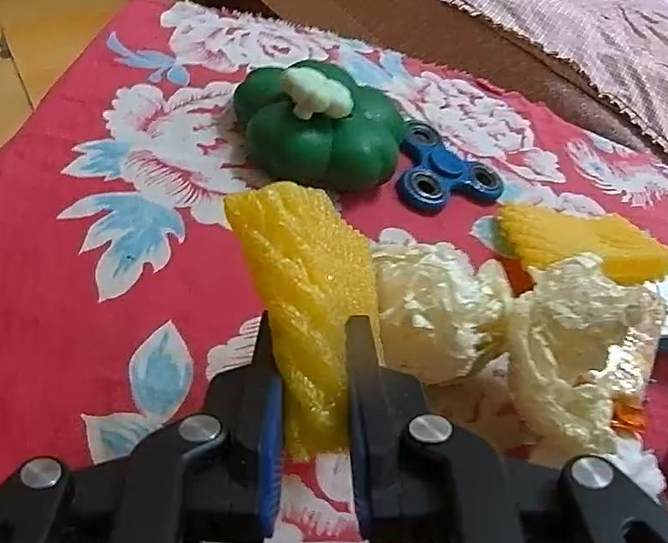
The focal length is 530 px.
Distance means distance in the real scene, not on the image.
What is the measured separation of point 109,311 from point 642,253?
0.239 meters

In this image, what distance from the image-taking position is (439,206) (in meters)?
0.273

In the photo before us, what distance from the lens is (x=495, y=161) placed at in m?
0.328

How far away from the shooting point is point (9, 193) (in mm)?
198

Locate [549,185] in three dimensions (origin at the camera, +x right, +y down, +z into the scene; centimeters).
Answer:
(14.6, -5.5, 33.2)

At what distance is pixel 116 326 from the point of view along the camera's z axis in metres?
0.182

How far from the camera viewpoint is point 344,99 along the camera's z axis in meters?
0.246

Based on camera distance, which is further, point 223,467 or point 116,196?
point 116,196

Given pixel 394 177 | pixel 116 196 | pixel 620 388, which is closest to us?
pixel 620 388

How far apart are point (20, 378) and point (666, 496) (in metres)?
0.284

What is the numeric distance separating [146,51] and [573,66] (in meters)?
0.725

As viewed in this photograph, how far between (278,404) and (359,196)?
0.190 metres

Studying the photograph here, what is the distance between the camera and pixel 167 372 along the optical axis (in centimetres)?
18.0

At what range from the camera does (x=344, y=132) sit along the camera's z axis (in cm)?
25.0

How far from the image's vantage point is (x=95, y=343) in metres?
0.176

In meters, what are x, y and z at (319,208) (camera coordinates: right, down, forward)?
(-0.003, -0.015, 0.122)

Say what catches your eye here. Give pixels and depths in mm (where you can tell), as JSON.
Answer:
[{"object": "yellow foam net sleeve", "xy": [303, 286]}, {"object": "blue fidget spinner", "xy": [444, 166], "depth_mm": 287}, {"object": "green toy pumpkin", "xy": [319, 129], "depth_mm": 245}]

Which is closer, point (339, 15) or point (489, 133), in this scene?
point (489, 133)
